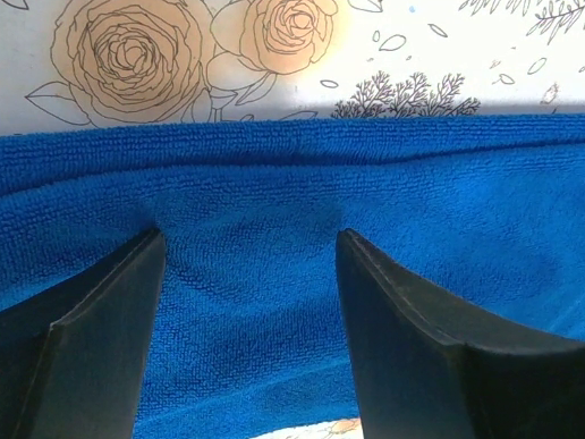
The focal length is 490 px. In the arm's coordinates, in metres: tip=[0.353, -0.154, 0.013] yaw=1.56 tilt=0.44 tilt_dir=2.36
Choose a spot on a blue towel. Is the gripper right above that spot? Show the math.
Blue towel: pixel (560, 214)
Where the gripper would land: (248, 236)
Error right in the picture ≈ 0.131 m
Error up in the picture ≈ -0.021 m, after correcting for the viewing angle (in raw pixels, the point is above the landing spot)
Picture right, in the arm's axes = (cos(yaw), sin(yaw)) = (cos(1.56), sin(1.56)) = (0.011, 1.000)
Picture up, in the arm's axes = (-sin(yaw), cos(yaw)) = (-1.000, 0.011)
Move = error right × picture right + error up × picture up = 0.131 × (0.011, 1.000) + (-0.021) × (-1.000, 0.011) = (0.022, 0.131) m
New position = tip + move = (0.353, -0.154) + (0.022, 0.131) = (0.375, -0.023) m
Distance to move = √(0.022² + 0.131²) = 0.133 m
Lined up (within 0.02 m)? 0.133 ≥ 0.02, so no
